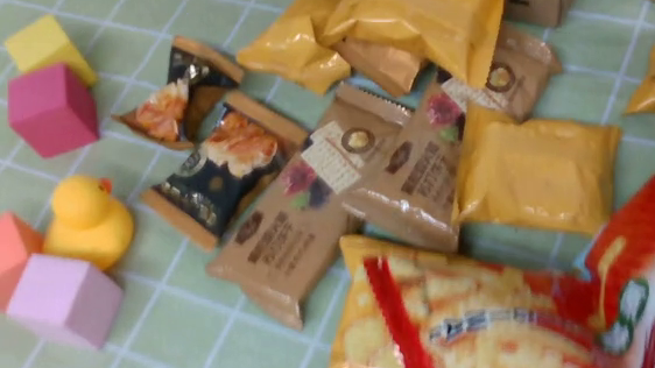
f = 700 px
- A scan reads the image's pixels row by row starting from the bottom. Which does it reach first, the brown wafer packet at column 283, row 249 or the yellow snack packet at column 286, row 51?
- The brown wafer packet
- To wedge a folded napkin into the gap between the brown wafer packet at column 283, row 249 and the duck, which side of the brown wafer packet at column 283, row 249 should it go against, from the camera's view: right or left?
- Left
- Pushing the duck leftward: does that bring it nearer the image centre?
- No
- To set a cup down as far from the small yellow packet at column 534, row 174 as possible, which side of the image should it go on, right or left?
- Left
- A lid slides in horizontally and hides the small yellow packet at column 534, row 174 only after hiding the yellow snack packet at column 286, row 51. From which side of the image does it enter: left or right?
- Left
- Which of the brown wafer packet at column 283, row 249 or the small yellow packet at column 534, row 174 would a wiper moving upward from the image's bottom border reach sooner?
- The brown wafer packet
